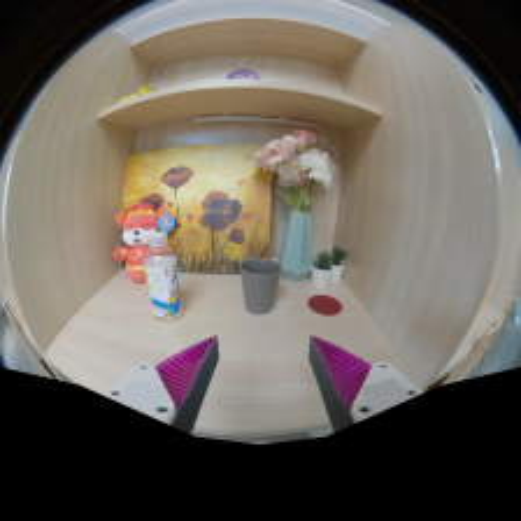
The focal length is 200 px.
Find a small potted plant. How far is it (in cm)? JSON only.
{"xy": [331, 263], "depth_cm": 55.5}
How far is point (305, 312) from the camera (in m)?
0.45
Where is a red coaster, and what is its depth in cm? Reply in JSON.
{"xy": [324, 303], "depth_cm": 48.8}
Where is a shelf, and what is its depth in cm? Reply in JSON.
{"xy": [240, 98], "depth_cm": 38.4}
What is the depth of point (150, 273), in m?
0.34
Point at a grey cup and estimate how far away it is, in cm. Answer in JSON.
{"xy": [259, 284], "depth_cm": 39.9}
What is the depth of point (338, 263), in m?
0.60
